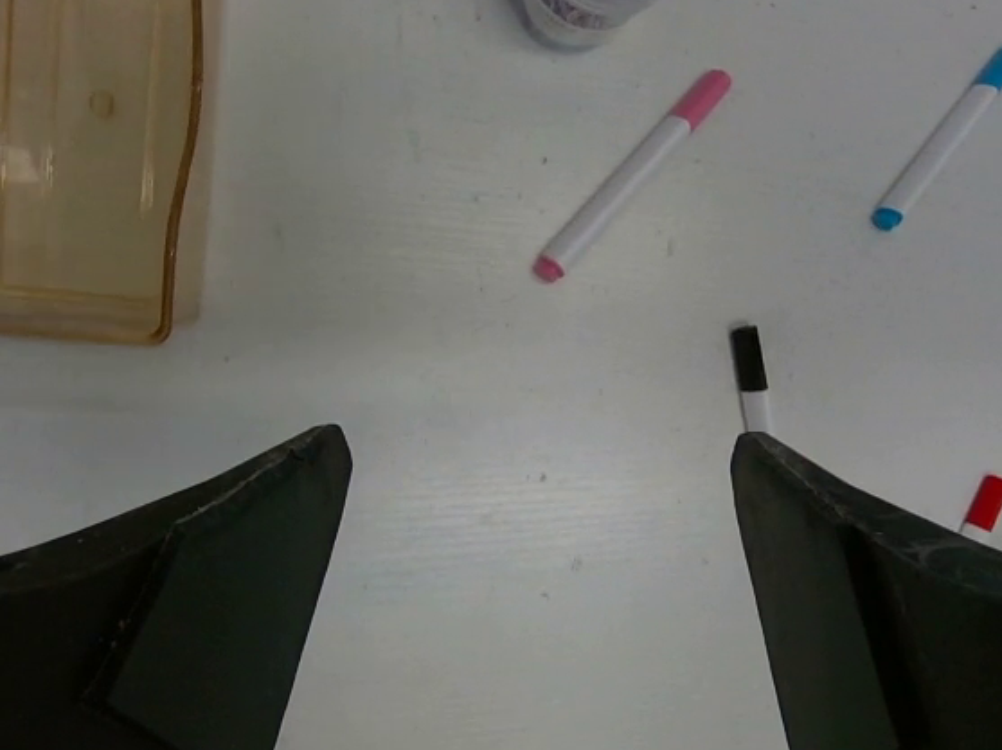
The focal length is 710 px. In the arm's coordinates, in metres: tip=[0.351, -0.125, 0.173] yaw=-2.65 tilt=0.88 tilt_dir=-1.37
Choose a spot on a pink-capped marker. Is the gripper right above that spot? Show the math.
Pink-capped marker: at (581, 232)
Spot straight below the gripper: (431, 388)
Gap right in the image ≈ 0.064 m
Gap up in the image ≈ 0.067 m
Image right, in the arm's axes = (cos(yaw), sin(yaw)) = (cos(-2.65), sin(-2.65)) = (-0.882, -0.472)
Image up, in the arm's axes = (-sin(yaw), cos(yaw)) = (0.472, -0.882)
Move = gap right × image right + gap up × image up = 0.064 × (-0.882, -0.472) + 0.067 × (0.472, -0.882) = (-0.025, -0.089) m
Goal = tip + move = (0.351, -0.125) + (-0.025, -0.089) = (0.326, -0.214) m
Distance to move = √((-0.025)² + (-0.089)²) = 0.092 m
Lined up (within 0.02 m)? 0.092 ≥ 0.02, so no
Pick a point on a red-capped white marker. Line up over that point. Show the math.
Red-capped white marker: at (993, 493)
Spot straight below the gripper: (431, 388)
Gap right in the image ≈ 0.306 m
Gap up in the image ≈ -0.065 m
Image right, in the arm's axes = (cos(yaw), sin(yaw)) = (cos(-2.65), sin(-2.65)) = (-0.882, -0.472)
Image up, in the arm's axes = (-sin(yaw), cos(yaw)) = (0.472, -0.882)
Move = gap right × image right + gap up × image up = 0.306 × (-0.882, -0.472) + (-0.065) × (0.472, -0.882) = (-0.301, -0.087) m
Goal = tip + move = (0.351, -0.125) + (-0.301, -0.087) = (0.050, -0.212) m
Distance to move = √((-0.301)² + (-0.087)²) = 0.313 m
Lined up before moving (within 0.02 m)? 0.313 ≥ 0.02, so no
